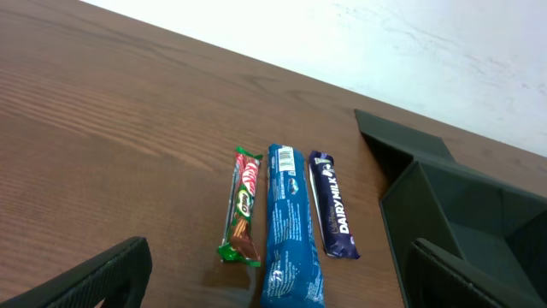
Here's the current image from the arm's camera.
distance gripper fingertips→the KitKat bar seen at 236,249? Answer in a sentence.
The separation between the fingertips and the KitKat bar seen at 236,249 measures 14.6 centimeters.

Shift needed to aim at the blue packet seen at 293,281, excluding any forward motion? Answer in a sentence.
For a straight-on approach to the blue packet seen at 293,281, shift the end effector 1.4 centimeters right and 10.8 centimeters down.

Looking down the gripper's axis, how far ahead of the tips is the blue packet seen at 293,281? Answer in a sentence.
The remaining forward travel before the fingers are even with the blue packet seen at 293,281 is 7.7 centimeters.

